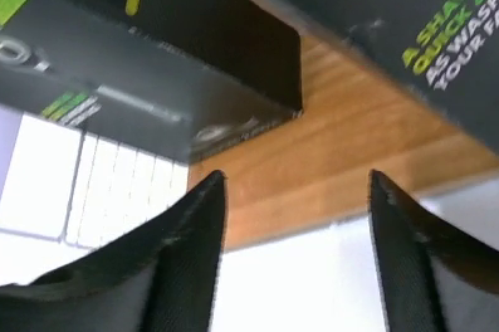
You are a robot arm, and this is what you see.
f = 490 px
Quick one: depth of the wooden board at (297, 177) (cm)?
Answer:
24.1
